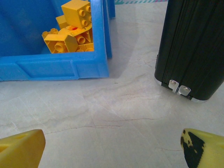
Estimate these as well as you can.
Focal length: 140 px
From fingertips to the yellow legos at (73, 31), what's the distance in cm?
Answer: Approx. 19.7 cm.
